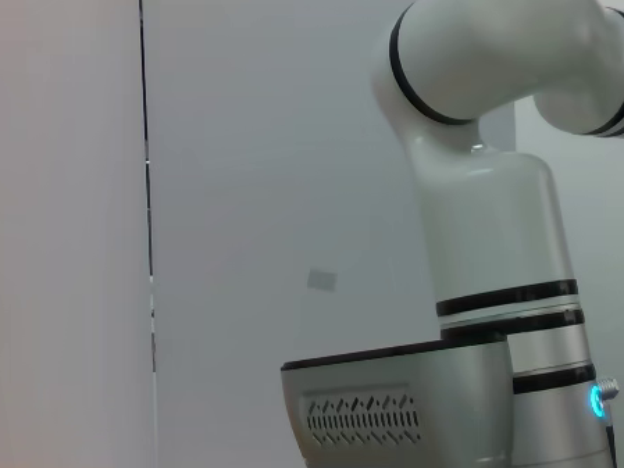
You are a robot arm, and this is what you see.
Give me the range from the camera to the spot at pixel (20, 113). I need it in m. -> 0.748
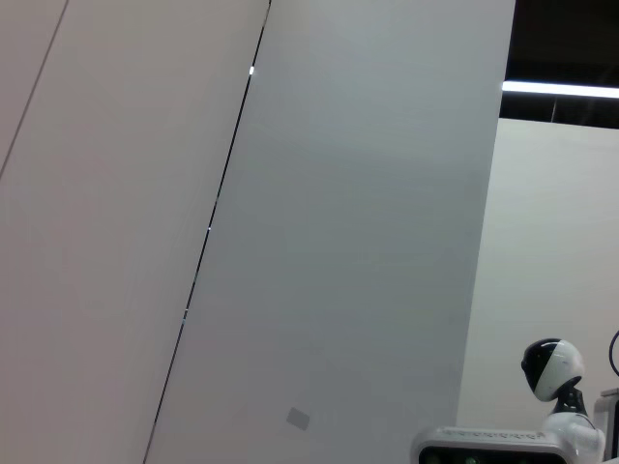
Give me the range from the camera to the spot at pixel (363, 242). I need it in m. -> 0.849
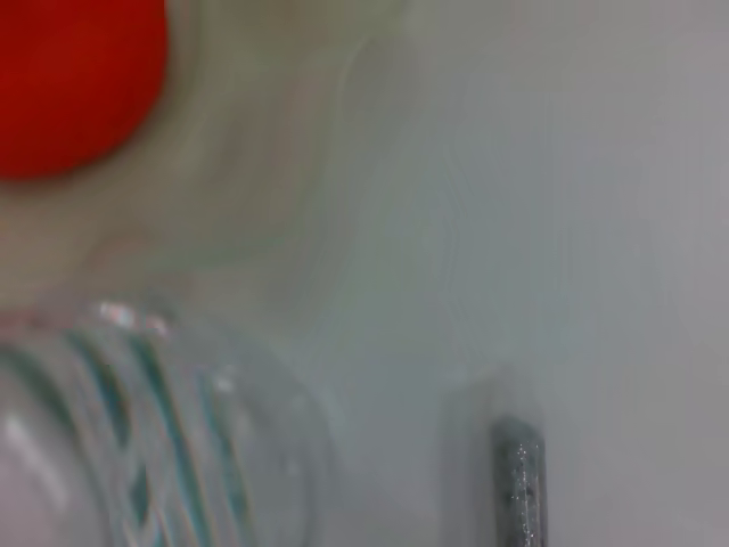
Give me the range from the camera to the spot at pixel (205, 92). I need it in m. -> 0.221
